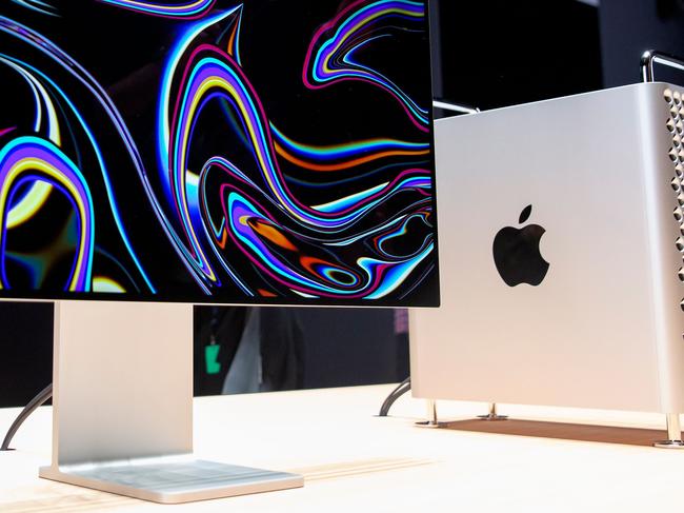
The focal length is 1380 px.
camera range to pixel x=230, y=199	1.62 metres.
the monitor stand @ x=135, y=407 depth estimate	1.68 metres.
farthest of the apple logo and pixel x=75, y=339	The apple logo.
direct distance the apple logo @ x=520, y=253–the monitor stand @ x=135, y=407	0.69 metres.
